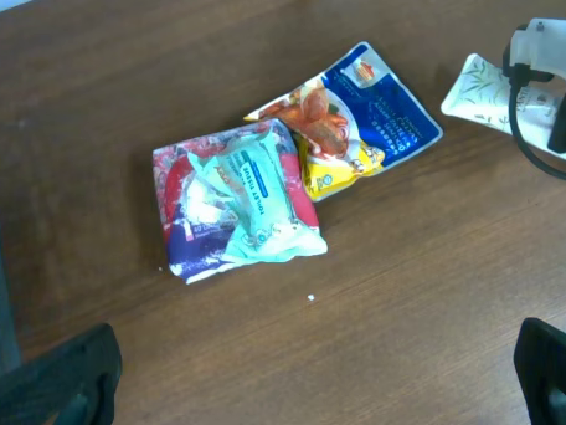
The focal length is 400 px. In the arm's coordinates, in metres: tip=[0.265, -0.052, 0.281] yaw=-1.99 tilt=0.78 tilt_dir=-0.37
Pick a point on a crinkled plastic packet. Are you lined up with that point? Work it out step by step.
Crinkled plastic packet: at (364, 126)
Spot straight below the gripper: (331, 339)
Error right in the image ≈ 0.032 m
Error up in the image ≈ 0.208 m
Image right, in the arm's axes = (cos(yaw), sin(yaw)) = (cos(-1.99), sin(-1.99)) = (-0.407, -0.913)
Image up, in the arm's axes = (-sin(yaw), cos(yaw)) = (0.913, -0.407)
Move = error right × image right + error up × image up = 0.032 × (-0.407, -0.913) + 0.208 × (0.913, -0.407) = (0.177, -0.114) m
Goal = tip + move = (0.265, -0.052) + (0.177, -0.114) = (0.442, -0.166) m
Length of the move = √(0.177² + (-0.114)²) = 0.211 m
Lined up (within 0.02 m)? 0.211 ≥ 0.02, so no
